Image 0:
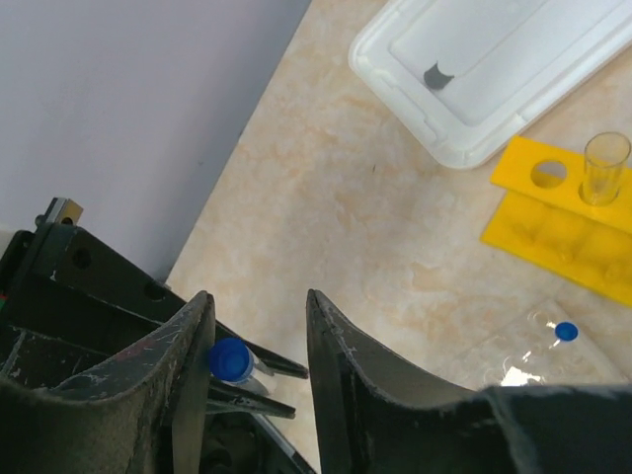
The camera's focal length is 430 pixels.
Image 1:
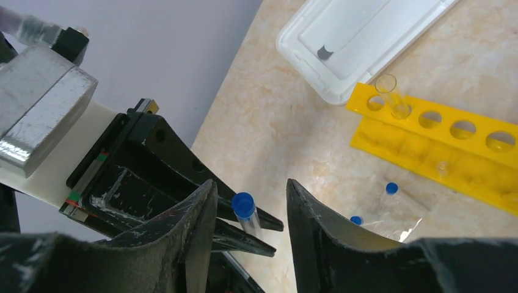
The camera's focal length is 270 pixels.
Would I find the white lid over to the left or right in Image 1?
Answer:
right
